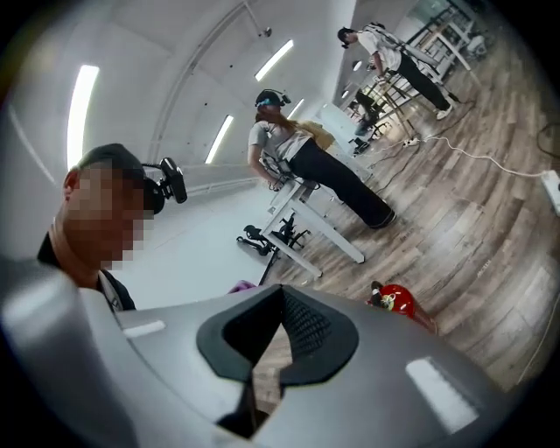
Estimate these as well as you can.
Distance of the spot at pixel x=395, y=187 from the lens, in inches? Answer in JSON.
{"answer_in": 42}
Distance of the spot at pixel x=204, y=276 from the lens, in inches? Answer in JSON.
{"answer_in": 80}
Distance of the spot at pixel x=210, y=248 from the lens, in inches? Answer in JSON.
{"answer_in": 100}
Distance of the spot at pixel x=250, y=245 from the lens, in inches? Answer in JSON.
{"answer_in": 131}
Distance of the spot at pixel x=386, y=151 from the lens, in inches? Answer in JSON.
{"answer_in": 67}
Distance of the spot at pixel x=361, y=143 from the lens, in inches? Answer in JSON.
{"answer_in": 129}
